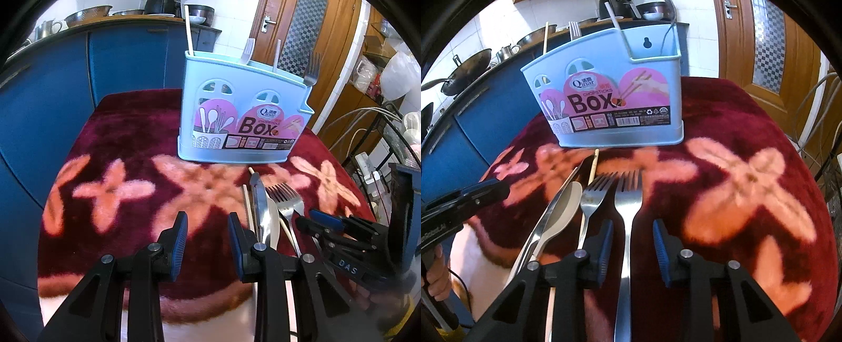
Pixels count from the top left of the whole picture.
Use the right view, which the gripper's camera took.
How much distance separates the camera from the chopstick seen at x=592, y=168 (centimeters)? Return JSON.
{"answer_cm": 17.0}
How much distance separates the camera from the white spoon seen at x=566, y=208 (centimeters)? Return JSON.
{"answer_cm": 13.5}
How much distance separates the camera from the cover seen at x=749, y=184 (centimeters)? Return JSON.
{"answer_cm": 12.7}
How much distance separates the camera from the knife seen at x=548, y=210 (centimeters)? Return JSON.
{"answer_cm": 13.6}
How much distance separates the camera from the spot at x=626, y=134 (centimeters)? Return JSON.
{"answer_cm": 18.9}
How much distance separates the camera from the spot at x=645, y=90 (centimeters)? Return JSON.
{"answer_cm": 14.1}
